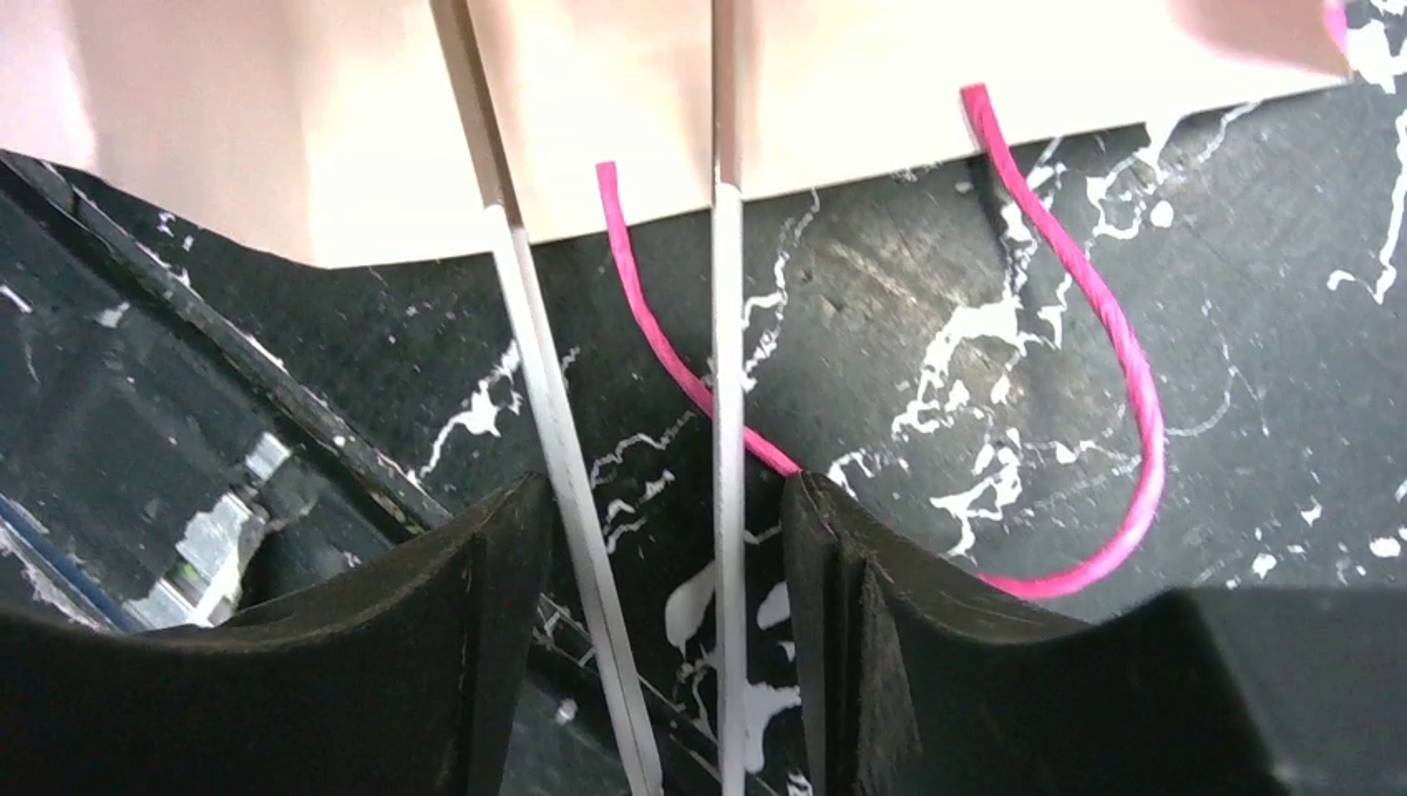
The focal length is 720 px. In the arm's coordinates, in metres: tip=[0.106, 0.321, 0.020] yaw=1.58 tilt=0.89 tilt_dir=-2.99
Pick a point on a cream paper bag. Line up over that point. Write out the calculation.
Cream paper bag: at (256, 111)
Where the gripper would land: (671, 484)
Gap right in the image: about -0.093 m
Gap up in the image: about 0.084 m
Image right, in the arm's axes = (cos(yaw), sin(yaw)) = (cos(1.58), sin(1.58)) = (-0.009, 1.000)
Image up, in the arm's axes = (-sin(yaw), cos(yaw)) = (-1.000, -0.009)
Move = gap right * image right + gap up * image up = -0.093 * (-0.009, 1.000) + 0.084 * (-1.000, -0.009) = (-0.083, -0.094) m
Goal = tip + move = (0.106, 0.321) + (-0.083, -0.094) = (0.023, 0.227) m
Length of the move = sqrt((-0.083)^2 + (-0.094)^2) = 0.125 m
Lined up before moving (within 0.02 m)? 0.125 >= 0.02, so no
